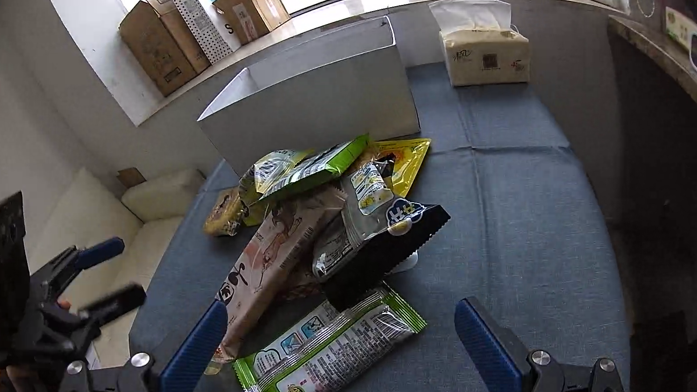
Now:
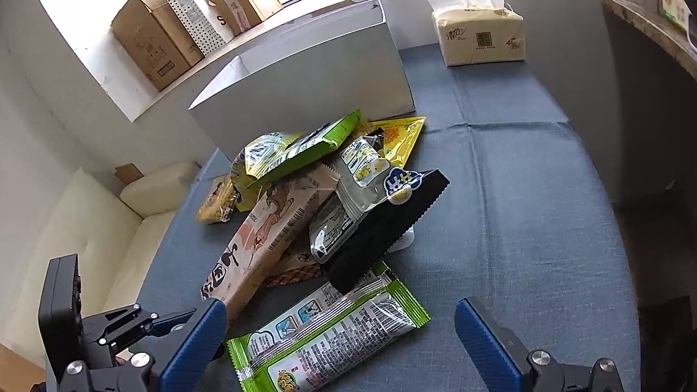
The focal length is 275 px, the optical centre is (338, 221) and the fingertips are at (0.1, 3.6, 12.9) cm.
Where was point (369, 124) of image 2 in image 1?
[376, 144]
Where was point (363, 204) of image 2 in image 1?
[364, 233]
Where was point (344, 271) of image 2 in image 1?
[344, 291]
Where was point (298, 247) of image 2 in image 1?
[305, 264]
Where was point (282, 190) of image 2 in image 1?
[288, 210]
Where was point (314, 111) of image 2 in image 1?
[323, 129]
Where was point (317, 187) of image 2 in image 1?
[325, 206]
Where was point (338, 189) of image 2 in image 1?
[344, 211]
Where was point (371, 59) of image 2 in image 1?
[379, 80]
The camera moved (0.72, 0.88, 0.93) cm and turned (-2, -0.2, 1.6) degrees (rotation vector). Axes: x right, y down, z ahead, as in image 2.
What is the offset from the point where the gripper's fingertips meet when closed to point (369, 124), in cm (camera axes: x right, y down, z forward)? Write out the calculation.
In image 1: (376, 144)
Lens distortion: small
Without the rotation = (376, 144) rotated by (2, 0.2, -1.6) degrees = (375, 132)
Shift in y = 132 - 124 = 8 px, too small to triangulate
Estimated depth: about 31.4 cm
Right of the camera: about 3.8 cm
Down from the camera: about -11.7 cm
Offset = (right, down, depth) - fingertips = (3.8, -11.7, 31.4) - (0.1, 3.6, 12.9) = (3.7, -15.3, 18.5) cm
Between the fingers? no
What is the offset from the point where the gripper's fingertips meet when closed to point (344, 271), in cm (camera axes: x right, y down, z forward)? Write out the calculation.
In image 1: (344, 291)
Lens distortion: small
Without the rotation = (344, 291) rotated by (2, 0.2, -1.6) degrees = (347, 281)
Shift in y = 281 - 271 = 10 px
Pixels from centre = 281 - 221 = 60 px
Depth = (focal length * move down - pixels from centre * move ahead) / shift = (275 * 0.88 - 60 * 0.93) / 10 = (242 - 55.8) / 10 = 186.2 / 10 = 18.6 cm
Right of the camera = (x - centre x) * depth / focal length = (344 - 338) * 18.6 / 275 = 0.4 cm
Down from the camera = (y - centre y) * depth / focal length = (271 - 221) * 18.6 / 275 = 3.4 cm
Offset = (right, down, depth) - fingertips = (0.4, 3.4, 18.6) - (0.1, 3.6, 12.9) = (0.3, -0.2, 5.7) cm
Between the fingers? no
